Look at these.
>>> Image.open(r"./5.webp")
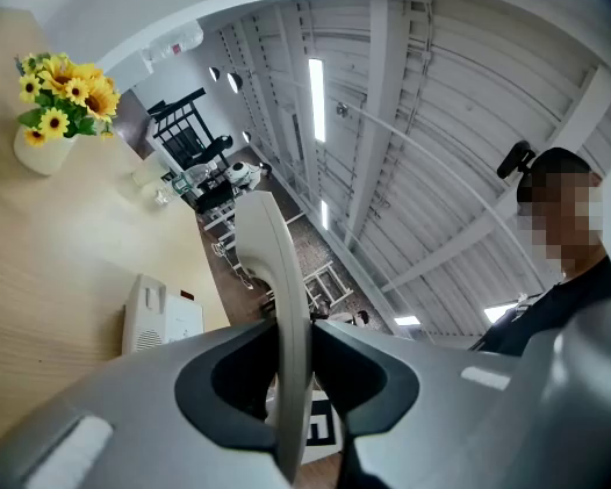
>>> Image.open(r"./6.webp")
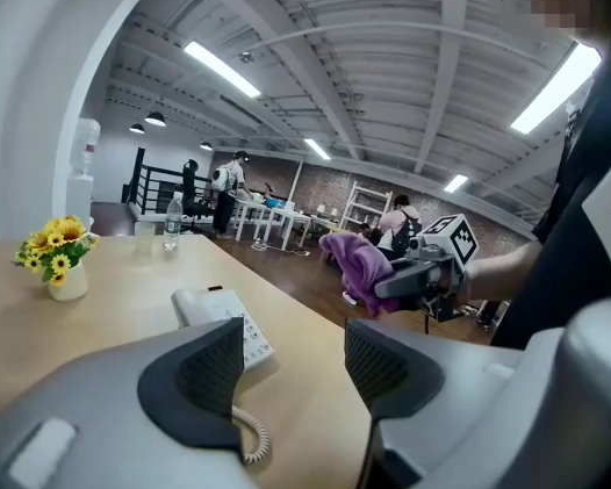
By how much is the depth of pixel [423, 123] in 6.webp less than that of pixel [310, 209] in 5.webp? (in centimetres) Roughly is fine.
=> 319 cm.
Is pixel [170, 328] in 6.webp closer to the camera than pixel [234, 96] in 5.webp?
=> Yes.
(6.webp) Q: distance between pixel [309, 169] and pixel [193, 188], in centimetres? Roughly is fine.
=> Approximately 371 cm.
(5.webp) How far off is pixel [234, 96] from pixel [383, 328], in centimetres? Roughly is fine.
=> Approximately 789 cm.
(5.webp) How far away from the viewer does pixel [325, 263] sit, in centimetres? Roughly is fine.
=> Approximately 505 cm.
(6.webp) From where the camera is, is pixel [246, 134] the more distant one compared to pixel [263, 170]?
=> No.
